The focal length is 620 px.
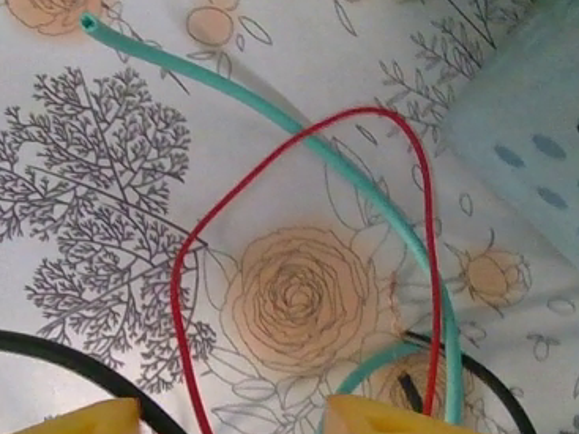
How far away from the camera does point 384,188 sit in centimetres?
17.3

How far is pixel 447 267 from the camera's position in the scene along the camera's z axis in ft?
0.576

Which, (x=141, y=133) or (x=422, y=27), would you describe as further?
(x=422, y=27)

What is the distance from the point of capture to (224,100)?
16.4 centimetres

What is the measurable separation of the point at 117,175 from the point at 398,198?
7.6cm

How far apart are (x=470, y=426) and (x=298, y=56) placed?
0.363 ft

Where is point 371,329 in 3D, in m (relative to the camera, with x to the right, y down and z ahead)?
(0.021, 0.030, 0.169)

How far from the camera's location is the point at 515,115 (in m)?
0.139

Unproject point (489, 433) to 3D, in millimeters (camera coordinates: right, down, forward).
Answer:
(54, 58, 175)

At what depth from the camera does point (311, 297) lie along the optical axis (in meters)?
0.166

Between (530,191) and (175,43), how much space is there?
10.0 cm

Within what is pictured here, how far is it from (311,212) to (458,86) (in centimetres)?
5.7

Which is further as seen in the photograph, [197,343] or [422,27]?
[422,27]

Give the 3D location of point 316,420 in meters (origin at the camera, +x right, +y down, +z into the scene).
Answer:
(0.007, 0.053, 0.164)

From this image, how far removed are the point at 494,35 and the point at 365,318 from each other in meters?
0.091

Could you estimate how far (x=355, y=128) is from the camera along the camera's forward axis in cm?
17.2

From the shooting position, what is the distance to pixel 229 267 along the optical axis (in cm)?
16.1

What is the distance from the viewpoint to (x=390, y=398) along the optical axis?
0.169 m

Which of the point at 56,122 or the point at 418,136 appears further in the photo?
the point at 418,136

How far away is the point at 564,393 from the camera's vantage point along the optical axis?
0.181m
